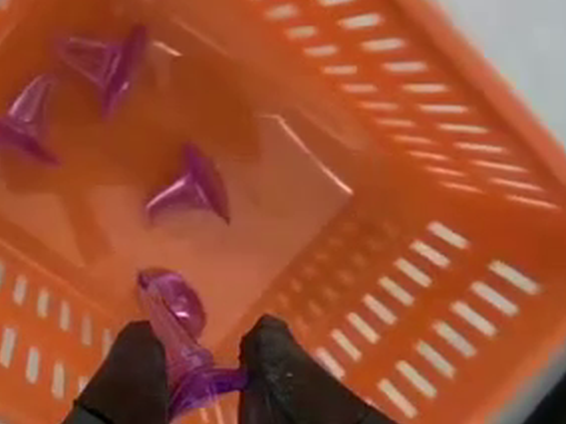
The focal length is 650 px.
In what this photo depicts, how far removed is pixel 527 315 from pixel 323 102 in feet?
0.241

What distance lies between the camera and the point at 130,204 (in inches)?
6.72

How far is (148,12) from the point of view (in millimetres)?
158

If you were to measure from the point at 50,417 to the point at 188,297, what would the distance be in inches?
2.47

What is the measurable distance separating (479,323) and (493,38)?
0.081 meters

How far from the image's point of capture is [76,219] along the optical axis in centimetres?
16.6

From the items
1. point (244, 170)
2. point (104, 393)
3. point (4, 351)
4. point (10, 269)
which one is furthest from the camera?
point (244, 170)

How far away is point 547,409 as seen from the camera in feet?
0.798

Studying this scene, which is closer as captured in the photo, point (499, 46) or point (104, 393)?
point (104, 393)

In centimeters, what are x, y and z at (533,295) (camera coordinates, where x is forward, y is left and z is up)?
(16.8, -5.9, -2.1)

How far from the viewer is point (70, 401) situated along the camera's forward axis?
0.451ft

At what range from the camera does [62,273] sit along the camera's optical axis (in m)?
0.169

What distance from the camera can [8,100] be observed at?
15.2cm

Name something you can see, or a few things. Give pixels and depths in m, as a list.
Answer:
- orange basket [186, 198]: 0.176 m

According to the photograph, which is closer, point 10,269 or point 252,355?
point 252,355

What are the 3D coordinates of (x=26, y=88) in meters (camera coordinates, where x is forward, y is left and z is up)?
(0.153, 0.063, 0.031)

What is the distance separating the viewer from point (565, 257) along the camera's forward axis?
16.6cm
